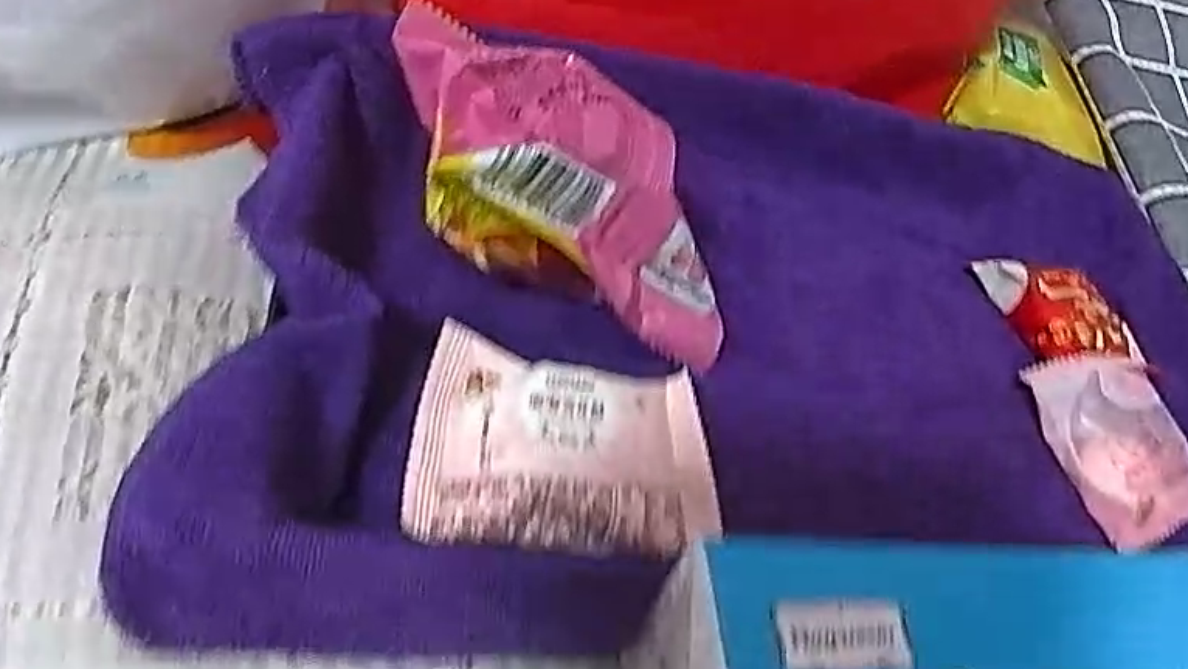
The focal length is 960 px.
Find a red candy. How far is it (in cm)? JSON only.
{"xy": [1064, 314], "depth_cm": 32.9}
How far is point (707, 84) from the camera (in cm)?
32.6
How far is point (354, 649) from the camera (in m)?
0.195
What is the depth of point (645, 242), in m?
0.249
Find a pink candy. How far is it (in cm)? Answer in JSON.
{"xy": [1117, 452], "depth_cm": 29.5}
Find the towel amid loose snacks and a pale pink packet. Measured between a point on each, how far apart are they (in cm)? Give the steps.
Towel amid loose snacks: at (870, 320), depth ~ 32.0 cm
Pale pink packet: at (546, 446), depth ~ 22.1 cm
Gap in the image plane ~ 10.4 cm
Depth gap = 32.0 - 22.1 = 9.9 cm
Distance = sqrt(gap in the image plane**2 + depth gap**2) = sqrt(10.4**2 + 9.9**2) = 14.4 cm
